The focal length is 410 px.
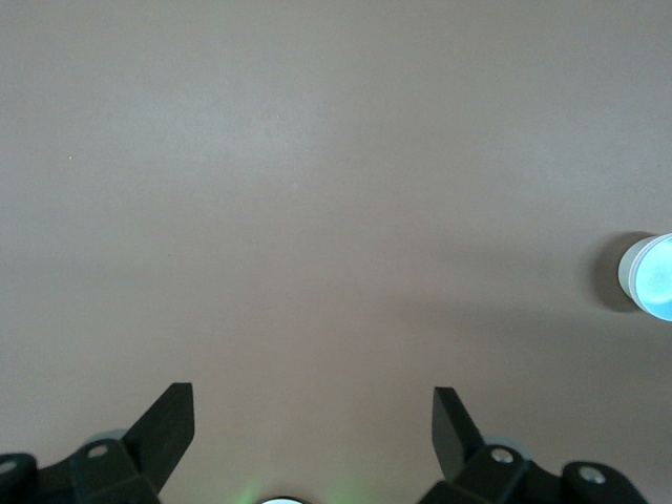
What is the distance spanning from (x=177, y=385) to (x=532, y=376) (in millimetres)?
606

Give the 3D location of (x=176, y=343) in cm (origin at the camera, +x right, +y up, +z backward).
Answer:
(-26.3, -14.2, -65.7)

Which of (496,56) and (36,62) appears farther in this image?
(36,62)

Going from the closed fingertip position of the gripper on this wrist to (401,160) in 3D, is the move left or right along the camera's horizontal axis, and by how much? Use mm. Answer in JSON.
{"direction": "right", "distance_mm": 100}

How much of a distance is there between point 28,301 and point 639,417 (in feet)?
3.234

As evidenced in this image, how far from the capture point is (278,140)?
591 mm

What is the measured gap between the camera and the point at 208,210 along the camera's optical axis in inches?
24.25

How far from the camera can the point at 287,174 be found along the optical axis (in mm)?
598

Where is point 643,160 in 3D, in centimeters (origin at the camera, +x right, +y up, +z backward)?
(42.2, 13.4, -56.0)

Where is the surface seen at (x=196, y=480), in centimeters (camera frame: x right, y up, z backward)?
(-24.7, -38.8, -69.9)

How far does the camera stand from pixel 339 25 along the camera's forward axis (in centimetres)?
55.8

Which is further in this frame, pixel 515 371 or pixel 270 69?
pixel 515 371

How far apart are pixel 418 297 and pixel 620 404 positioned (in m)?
0.351

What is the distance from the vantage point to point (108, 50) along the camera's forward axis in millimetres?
585

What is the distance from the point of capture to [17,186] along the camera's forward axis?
630 millimetres

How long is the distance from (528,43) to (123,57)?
571mm

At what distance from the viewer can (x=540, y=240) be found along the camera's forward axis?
589mm

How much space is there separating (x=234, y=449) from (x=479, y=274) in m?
0.494

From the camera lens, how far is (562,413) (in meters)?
0.625

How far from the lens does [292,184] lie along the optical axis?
0.600 metres

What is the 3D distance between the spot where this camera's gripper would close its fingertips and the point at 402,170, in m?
0.472

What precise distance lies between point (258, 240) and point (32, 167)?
371 mm

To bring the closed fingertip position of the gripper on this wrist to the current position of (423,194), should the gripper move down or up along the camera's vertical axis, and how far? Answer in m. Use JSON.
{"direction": "up", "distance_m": 0.152}

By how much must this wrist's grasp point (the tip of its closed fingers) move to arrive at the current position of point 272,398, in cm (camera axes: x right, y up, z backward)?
(-9.8, -16.9, -49.7)

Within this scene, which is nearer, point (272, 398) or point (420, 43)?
point (420, 43)
